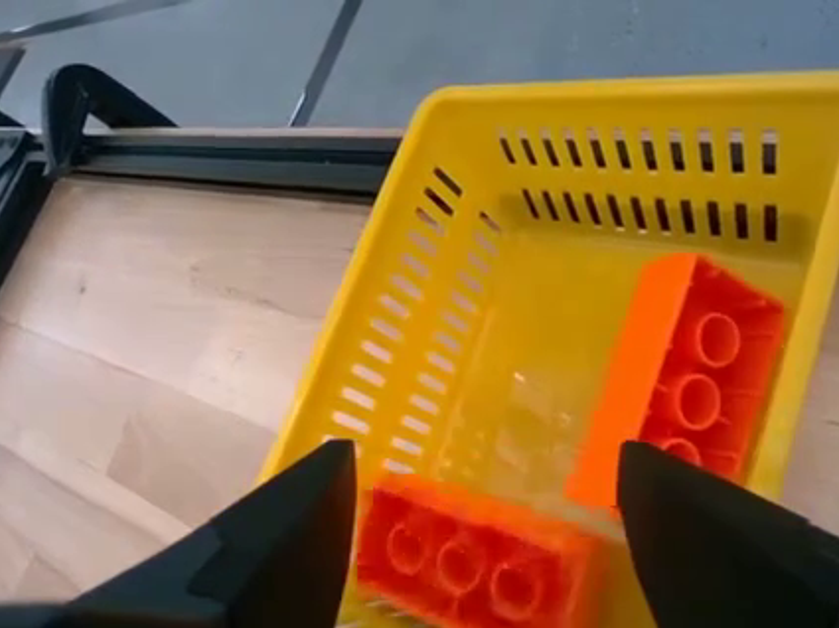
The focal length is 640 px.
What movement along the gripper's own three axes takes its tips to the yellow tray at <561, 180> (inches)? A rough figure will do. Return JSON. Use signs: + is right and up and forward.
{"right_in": 1, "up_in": 1, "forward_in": 4}
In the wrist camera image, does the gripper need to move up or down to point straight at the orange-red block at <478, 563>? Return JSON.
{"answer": "down"}
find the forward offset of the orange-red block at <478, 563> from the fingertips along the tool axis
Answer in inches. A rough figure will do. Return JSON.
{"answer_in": 1}
